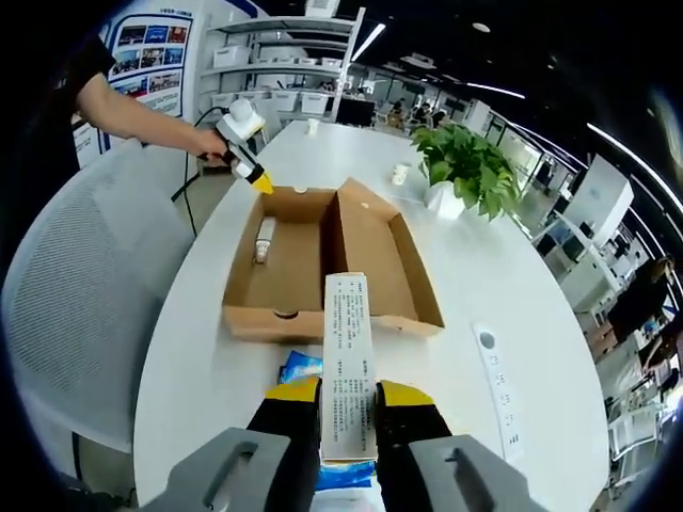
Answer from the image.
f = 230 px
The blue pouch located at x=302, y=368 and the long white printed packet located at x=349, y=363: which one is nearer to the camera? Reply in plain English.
In this photo, of the blue pouch located at x=302, y=368 and the long white printed packet located at x=349, y=363, the one closer to the camera is the long white printed packet.
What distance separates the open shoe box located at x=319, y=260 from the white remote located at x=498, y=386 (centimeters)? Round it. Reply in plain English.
The actual distance between the open shoe box located at x=319, y=260 and the white remote located at x=498, y=386 is close to 42 cm.
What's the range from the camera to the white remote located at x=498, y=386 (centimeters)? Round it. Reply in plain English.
The camera sees the white remote located at x=498, y=386 at a depth of 31 cm.
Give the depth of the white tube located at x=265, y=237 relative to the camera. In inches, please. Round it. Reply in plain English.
The white tube located at x=265, y=237 has a depth from the camera of 15 in.
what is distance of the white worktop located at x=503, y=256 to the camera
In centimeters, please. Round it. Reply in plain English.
From the lens, the white worktop located at x=503, y=256 is about 62 cm away.
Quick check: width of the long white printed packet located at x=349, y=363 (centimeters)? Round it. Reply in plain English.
The true width of the long white printed packet located at x=349, y=363 is 3 cm.
